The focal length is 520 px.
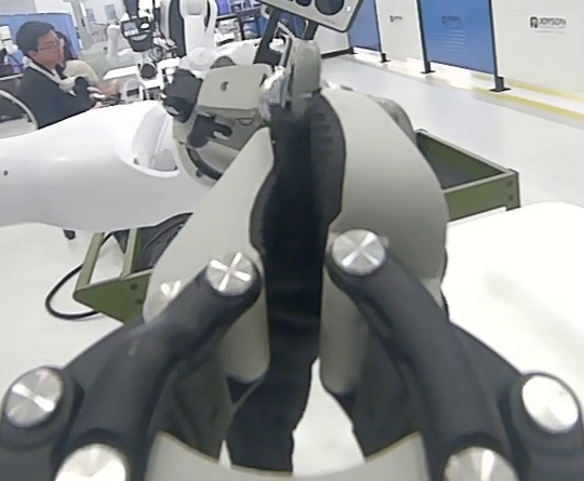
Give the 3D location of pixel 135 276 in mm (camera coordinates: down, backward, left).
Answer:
(51, -777, 227)

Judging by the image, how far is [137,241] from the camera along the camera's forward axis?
91.9cm

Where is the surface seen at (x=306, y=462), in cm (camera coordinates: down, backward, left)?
(17.5, -44.9, -1.2)

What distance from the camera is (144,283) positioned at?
0.781 metres

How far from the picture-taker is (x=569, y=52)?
3.149m

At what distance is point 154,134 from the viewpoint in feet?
1.393

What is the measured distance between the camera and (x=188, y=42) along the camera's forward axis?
2.221 meters

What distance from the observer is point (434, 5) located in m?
4.427

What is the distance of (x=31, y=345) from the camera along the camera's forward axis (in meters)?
2.253

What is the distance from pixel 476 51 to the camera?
4064mm

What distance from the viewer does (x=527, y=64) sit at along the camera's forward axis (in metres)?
3.557

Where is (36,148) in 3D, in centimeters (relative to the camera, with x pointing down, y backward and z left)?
(-7.8, -44.3, 22.3)
